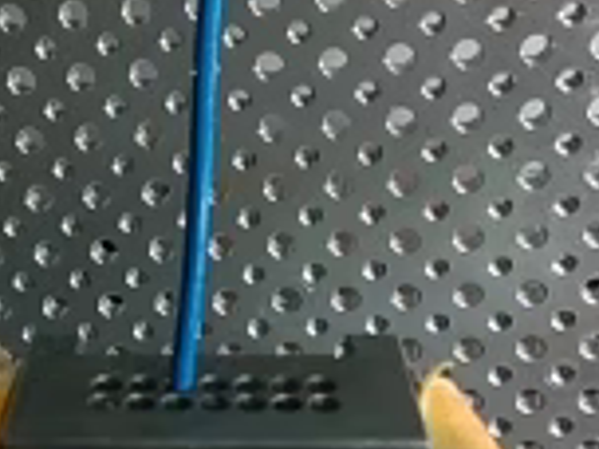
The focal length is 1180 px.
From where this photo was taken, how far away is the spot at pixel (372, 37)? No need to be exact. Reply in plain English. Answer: Looks like 366 mm.
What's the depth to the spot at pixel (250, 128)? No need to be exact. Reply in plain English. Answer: I'd say 378 mm.
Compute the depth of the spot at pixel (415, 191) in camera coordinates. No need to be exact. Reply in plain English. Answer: Its depth is about 383 mm.
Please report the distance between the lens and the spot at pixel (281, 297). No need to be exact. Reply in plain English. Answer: 399 mm from the camera.
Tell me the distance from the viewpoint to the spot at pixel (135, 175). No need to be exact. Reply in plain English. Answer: I'd estimate 384 mm.
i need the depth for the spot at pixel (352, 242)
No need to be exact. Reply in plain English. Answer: Approximately 391 mm.
